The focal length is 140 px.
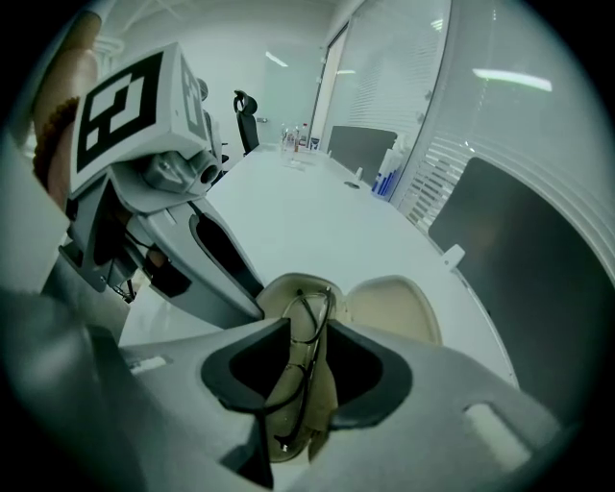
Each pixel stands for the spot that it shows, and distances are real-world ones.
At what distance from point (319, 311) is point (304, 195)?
1.077 ft

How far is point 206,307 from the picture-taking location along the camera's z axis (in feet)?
0.243

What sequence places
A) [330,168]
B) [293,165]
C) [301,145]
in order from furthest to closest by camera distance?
[301,145], [330,168], [293,165]

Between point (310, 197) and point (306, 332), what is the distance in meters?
0.344

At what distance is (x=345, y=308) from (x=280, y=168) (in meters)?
0.610

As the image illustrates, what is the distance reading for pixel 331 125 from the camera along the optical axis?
110.4 cm

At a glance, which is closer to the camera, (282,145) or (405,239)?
(405,239)

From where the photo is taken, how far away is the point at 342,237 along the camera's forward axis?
0.910 ft

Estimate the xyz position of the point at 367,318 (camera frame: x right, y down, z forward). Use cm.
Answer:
(6.1, 7.5, 13.4)

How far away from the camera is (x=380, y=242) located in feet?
0.959

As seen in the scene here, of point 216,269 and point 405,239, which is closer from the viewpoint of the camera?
point 216,269

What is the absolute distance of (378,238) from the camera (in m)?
0.301

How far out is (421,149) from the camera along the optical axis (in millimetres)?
361

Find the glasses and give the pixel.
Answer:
(306,323)

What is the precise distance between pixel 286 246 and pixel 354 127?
2.959 feet

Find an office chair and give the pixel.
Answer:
(244, 111)

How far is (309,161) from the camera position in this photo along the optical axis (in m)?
0.785

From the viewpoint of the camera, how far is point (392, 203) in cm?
50.9

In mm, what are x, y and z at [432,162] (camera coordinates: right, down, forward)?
(389, -259, 332)
